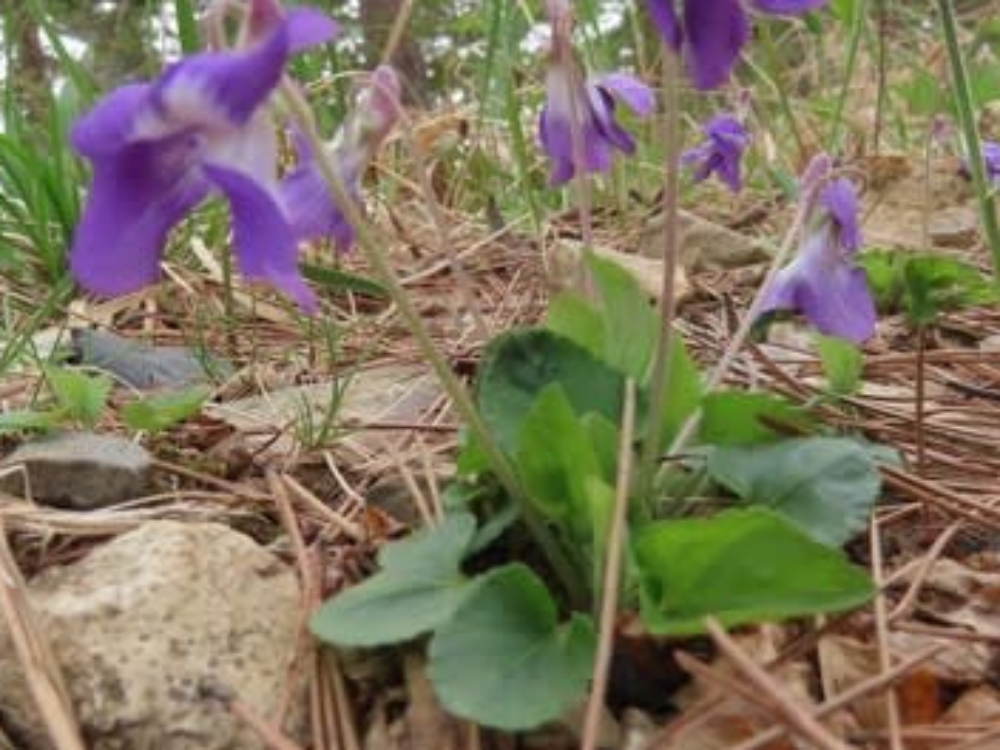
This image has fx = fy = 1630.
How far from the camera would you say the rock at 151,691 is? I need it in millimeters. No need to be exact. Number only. 152
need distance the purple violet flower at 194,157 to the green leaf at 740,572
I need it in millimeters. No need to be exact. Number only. 68
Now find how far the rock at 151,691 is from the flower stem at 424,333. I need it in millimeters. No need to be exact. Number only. 43
